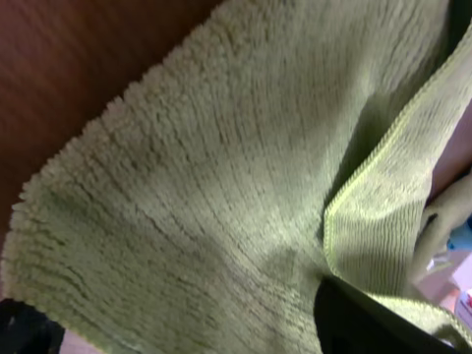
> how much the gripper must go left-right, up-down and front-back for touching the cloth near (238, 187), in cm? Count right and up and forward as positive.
[1.9, 1.8, 3.3]
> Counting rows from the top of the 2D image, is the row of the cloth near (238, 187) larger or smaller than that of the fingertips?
smaller
